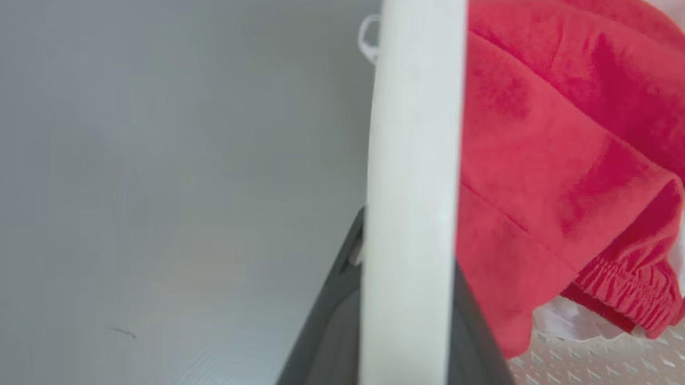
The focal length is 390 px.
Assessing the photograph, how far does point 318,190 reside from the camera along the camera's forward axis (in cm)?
24.1

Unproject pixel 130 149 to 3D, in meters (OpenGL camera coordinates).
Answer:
(-0.123, 0.025, -0.235)

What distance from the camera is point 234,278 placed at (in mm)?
245

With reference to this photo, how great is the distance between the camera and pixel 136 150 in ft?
0.771

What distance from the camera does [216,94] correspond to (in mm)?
233

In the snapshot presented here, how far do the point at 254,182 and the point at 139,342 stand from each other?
0.122 metres

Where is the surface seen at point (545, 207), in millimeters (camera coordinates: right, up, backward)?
(66, -5, -119)

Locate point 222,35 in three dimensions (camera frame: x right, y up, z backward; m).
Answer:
(-0.069, 0.091, -0.229)

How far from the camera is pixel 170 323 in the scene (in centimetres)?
24.6

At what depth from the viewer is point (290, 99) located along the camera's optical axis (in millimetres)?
234

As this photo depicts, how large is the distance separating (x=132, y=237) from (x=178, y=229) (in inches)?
1.07

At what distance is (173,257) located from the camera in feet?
0.795

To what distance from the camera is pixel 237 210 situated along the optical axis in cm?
24.1

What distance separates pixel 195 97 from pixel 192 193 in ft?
0.186

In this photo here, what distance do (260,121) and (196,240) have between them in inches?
3.24

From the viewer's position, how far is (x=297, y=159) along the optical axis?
23.9cm

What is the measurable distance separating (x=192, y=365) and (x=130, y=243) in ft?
0.279
